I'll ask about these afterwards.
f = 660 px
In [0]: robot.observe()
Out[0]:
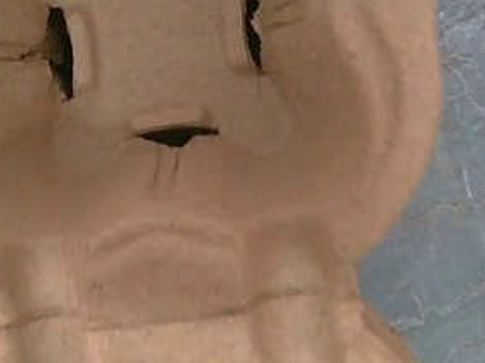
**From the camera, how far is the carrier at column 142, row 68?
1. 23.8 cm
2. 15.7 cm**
2

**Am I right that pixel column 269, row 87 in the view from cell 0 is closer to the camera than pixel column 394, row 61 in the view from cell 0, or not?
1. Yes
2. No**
2

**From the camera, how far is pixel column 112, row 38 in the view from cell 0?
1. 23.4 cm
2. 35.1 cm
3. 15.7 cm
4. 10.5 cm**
3

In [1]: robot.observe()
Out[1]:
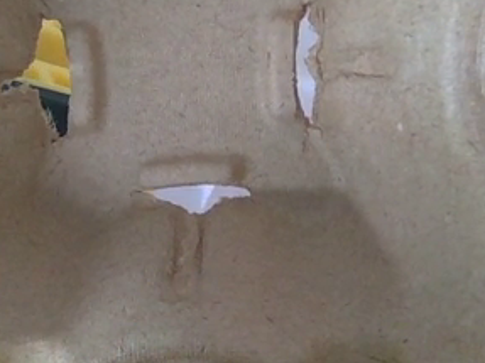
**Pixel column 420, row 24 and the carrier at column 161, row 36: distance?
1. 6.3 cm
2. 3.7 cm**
2

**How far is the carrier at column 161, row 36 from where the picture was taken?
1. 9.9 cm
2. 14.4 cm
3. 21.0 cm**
1

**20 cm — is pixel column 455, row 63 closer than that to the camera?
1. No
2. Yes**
2

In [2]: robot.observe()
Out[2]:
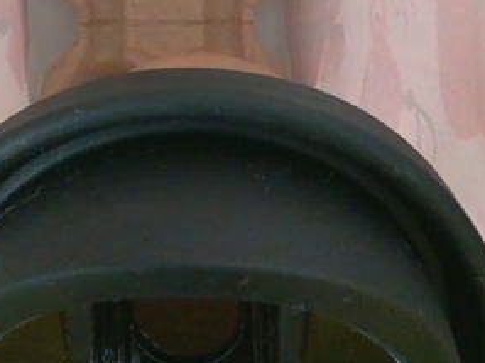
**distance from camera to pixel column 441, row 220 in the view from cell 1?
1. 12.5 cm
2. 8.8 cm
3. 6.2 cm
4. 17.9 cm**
2

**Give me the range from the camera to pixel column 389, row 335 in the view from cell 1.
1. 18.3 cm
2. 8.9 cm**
2

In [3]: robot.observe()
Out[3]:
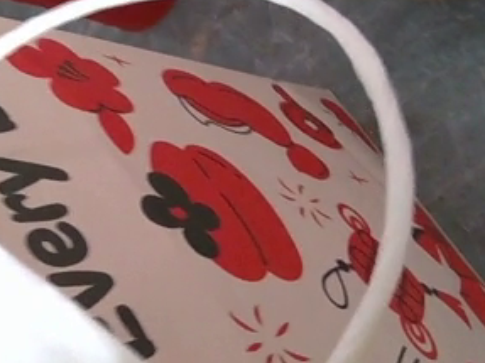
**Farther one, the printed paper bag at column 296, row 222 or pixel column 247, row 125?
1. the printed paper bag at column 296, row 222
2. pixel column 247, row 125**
2

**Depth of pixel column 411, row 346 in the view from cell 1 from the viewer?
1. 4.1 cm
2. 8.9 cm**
2

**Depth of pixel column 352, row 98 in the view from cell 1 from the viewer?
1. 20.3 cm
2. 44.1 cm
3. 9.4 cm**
3

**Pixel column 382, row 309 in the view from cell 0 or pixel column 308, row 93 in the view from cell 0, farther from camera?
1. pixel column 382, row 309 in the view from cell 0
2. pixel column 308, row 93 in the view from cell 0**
1

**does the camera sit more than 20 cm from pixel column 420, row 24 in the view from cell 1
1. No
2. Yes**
1

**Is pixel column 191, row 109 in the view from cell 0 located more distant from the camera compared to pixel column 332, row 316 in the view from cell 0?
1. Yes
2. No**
1

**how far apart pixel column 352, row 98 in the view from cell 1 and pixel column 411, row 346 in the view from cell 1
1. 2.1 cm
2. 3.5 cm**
2

